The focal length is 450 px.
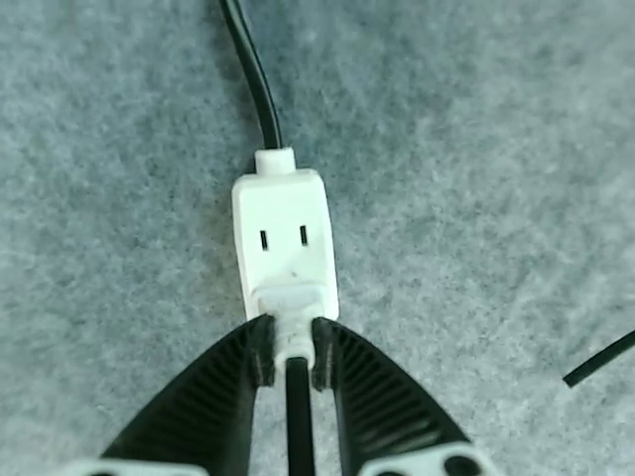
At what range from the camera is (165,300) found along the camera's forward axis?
0.133 metres

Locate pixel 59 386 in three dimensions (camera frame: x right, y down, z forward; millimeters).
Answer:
(-86, 47, 142)

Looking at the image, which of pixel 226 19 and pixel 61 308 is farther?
pixel 61 308

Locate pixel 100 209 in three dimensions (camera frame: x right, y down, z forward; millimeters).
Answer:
(-62, -8, 122)

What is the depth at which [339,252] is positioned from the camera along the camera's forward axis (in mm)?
129

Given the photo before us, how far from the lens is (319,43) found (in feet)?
0.358

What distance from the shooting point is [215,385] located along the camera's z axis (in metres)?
0.097

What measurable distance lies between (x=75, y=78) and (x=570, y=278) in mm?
145

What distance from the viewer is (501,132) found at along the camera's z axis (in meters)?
0.118

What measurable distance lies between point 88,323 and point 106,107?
6.5cm

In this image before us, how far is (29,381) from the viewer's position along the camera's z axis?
14.1 centimetres

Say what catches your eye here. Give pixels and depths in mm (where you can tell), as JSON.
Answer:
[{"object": "small white two-prong plug", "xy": [289, 301], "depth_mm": 118}, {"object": "rectangular outlet socket", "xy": [283, 234], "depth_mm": 119}, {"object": "thin cable", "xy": [250, 79]}]

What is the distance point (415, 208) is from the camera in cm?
12.5

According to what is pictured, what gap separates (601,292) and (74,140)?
6.05 inches

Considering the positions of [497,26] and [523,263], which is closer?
[497,26]

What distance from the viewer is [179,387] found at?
0.094m

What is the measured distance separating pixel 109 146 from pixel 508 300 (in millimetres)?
120

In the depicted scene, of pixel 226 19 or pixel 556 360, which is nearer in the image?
pixel 226 19
